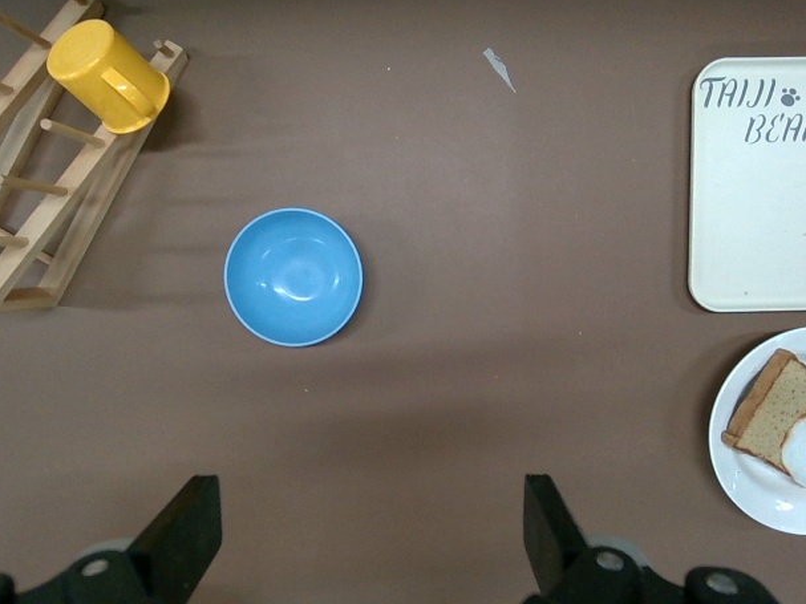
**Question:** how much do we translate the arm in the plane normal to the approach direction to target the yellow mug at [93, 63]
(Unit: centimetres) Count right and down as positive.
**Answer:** [-24.8, -22.8]

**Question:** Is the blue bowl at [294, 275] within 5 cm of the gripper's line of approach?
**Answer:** No

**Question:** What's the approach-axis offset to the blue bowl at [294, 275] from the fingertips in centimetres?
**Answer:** 37.7

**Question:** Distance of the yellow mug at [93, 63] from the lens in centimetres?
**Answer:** 42.1

